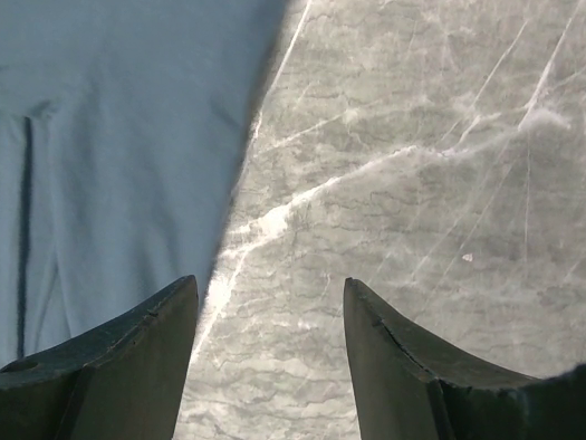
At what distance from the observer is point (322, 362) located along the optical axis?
24.6 cm

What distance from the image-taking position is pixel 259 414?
0.256 m

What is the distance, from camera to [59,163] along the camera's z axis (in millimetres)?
243

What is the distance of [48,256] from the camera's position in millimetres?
253

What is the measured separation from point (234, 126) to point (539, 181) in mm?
155

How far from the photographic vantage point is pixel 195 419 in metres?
0.261

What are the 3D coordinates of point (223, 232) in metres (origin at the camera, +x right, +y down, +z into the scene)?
(-0.038, 0.007, 0.240)

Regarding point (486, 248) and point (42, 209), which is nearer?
point (486, 248)

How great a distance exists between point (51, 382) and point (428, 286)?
0.662 ft

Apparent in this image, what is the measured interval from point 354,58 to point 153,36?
10.3 centimetres

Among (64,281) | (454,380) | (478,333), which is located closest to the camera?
(454,380)

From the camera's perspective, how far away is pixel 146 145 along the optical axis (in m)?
0.236

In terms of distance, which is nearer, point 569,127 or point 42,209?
point 569,127

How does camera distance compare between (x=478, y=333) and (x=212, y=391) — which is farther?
(x=212, y=391)

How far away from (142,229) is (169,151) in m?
0.047

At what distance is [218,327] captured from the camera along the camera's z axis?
250 mm

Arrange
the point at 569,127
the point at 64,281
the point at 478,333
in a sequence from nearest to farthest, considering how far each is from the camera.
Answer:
1. the point at 569,127
2. the point at 478,333
3. the point at 64,281

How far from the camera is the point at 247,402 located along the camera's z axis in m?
0.256

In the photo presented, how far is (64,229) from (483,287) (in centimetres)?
23.4

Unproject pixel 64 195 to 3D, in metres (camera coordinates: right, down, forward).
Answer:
(-0.130, -0.014, 0.246)

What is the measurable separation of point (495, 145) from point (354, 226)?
3.12 inches

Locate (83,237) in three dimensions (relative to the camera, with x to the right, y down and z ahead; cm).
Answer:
(-12.1, 1.0, 24.9)

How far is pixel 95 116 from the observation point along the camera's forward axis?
236mm
